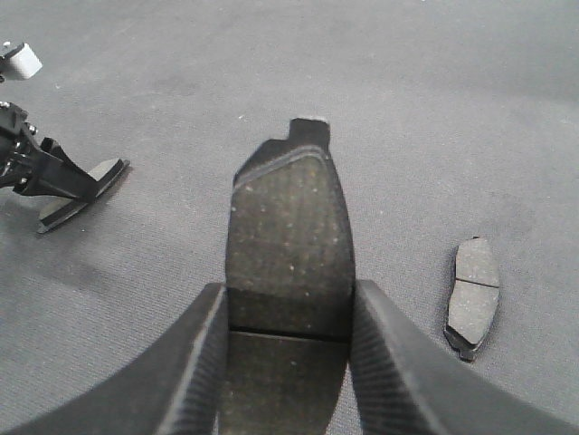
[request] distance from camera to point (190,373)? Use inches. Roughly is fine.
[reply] 3 inches
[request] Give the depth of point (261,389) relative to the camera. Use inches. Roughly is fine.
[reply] 5 inches
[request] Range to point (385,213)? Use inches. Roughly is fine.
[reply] 17 inches
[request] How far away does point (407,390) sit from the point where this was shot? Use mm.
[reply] 79 millimetres
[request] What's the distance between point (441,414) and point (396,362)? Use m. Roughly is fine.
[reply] 0.02 metres
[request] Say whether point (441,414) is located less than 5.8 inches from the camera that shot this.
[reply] Yes
